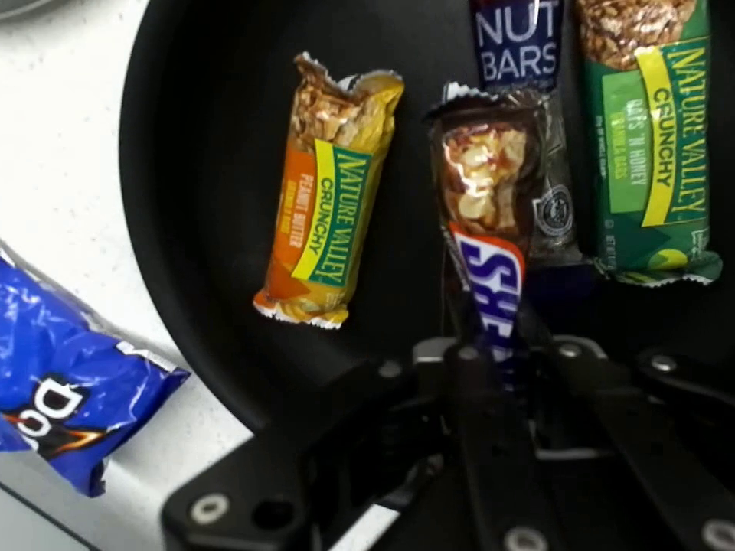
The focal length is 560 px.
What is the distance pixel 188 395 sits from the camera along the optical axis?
347 mm

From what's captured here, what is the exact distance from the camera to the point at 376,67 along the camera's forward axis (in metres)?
0.234

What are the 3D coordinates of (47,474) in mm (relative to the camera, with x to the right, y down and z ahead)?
(-228, 142, 408)

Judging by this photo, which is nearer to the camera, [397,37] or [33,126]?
[397,37]

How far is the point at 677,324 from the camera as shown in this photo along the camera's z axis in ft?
0.818

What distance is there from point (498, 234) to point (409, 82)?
0.117 m

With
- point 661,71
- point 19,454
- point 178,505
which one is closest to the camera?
point 178,505

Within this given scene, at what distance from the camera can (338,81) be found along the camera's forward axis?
23.9cm

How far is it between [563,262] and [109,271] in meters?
0.244

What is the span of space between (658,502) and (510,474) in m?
0.020

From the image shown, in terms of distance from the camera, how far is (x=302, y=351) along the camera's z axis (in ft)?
0.961

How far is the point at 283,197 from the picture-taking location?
0.807ft

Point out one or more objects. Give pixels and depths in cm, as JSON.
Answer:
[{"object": "dark nut bar", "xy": [518, 45], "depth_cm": 20.1}, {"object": "green granola bar", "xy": [648, 137], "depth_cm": 20.1}, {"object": "yellow-orange granola bar", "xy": [331, 198], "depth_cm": 23.8}]

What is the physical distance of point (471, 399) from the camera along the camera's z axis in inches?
4.06

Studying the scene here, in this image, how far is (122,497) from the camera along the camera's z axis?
0.402 meters

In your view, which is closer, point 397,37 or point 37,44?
point 397,37

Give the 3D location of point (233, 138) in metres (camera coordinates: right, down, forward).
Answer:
(-0.060, -0.062, 0.253)

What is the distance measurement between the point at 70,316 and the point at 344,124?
0.196 metres
